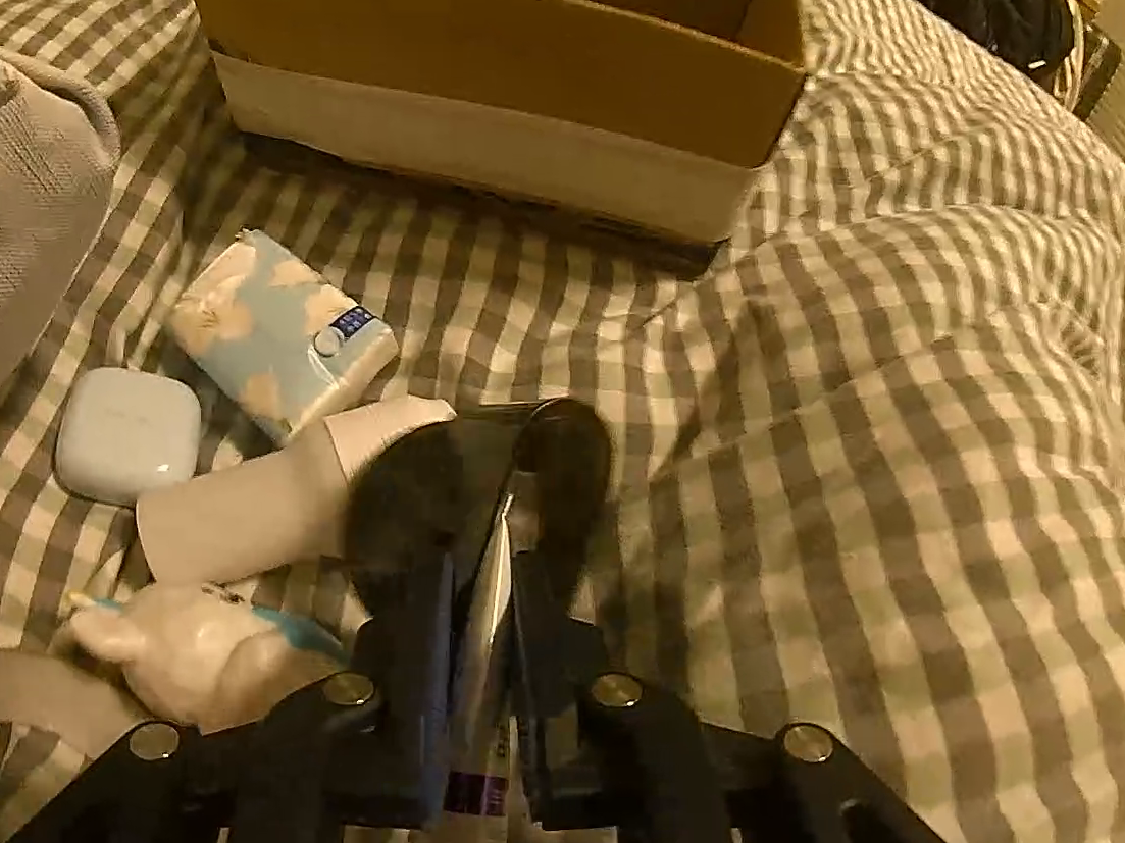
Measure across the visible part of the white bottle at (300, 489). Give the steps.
True size ~ 3.3 cm
Endpoints: (283, 448), (329, 556)
Size in the image = sqrt((329 - 283)**2 + (556 - 448)**2) = 117 px
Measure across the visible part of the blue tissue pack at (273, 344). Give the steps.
True size ~ 5.0 cm
Endpoints: (228, 397), (327, 283)
Size in the image = sqrt((327 - 228)**2 + (397 - 283)**2) = 151 px
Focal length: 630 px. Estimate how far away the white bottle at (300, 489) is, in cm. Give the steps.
Depth = focal length * true size / size in the image = 630 * 3.3 / 117 = 17.8 cm
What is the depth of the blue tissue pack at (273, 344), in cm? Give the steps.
Depth = focal length * true size / size in the image = 630 * 5.0 / 151 = 20.9 cm
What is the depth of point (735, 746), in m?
0.067
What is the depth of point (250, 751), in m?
0.062
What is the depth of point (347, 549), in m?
0.155
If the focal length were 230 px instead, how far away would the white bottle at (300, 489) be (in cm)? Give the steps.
Depth = focal length * true size / size in the image = 230 * 3.3 / 117 = 6.5 cm
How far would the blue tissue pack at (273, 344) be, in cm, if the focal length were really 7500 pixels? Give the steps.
Depth = focal length * true size / size in the image = 7500 * 5.0 / 151 = 248.3 cm
